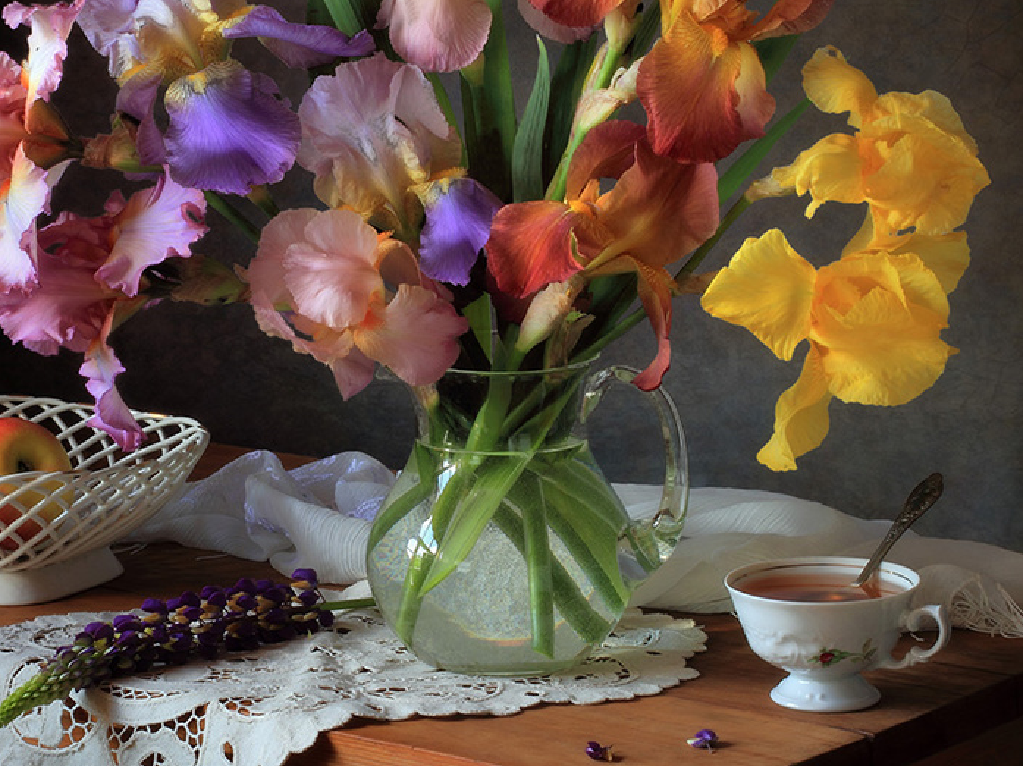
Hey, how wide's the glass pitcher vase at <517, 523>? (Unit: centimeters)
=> roughly 17.3 cm
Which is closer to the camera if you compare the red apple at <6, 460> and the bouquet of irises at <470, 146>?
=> the bouquet of irises
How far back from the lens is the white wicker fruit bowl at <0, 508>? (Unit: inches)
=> roughly 56.2 in
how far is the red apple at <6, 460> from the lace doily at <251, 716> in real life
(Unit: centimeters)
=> roughly 30.9 cm
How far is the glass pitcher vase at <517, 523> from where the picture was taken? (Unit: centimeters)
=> roughly 126.5 cm
